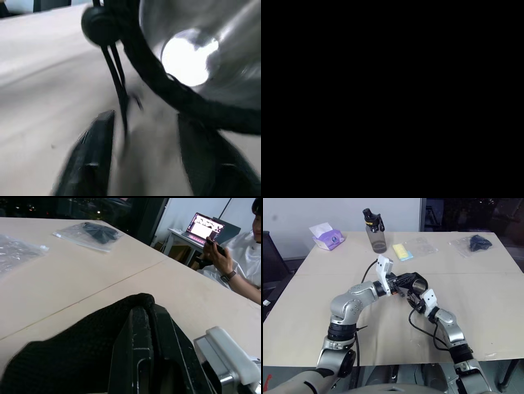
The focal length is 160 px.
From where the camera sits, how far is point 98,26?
0.221 ft

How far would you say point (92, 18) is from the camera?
2.60 inches

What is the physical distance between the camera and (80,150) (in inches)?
2.56

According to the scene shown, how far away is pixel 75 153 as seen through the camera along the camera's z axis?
6.4 centimetres

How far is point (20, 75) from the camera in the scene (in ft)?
0.66

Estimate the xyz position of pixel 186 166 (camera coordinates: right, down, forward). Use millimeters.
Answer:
(27, 31, 74)

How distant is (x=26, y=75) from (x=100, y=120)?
0.17m

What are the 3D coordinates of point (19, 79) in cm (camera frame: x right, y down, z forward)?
(-13.1, -2.3, 19.4)

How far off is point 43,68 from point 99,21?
17.5 centimetres

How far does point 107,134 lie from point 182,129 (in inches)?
1.52

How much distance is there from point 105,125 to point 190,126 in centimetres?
4.0

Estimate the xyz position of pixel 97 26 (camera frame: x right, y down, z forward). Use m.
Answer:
(-0.013, -0.030, 0.067)

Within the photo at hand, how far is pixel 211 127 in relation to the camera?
2.73 inches

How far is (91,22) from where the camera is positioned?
0.219ft

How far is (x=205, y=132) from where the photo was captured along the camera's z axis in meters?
0.07

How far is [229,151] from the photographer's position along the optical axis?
0.211ft
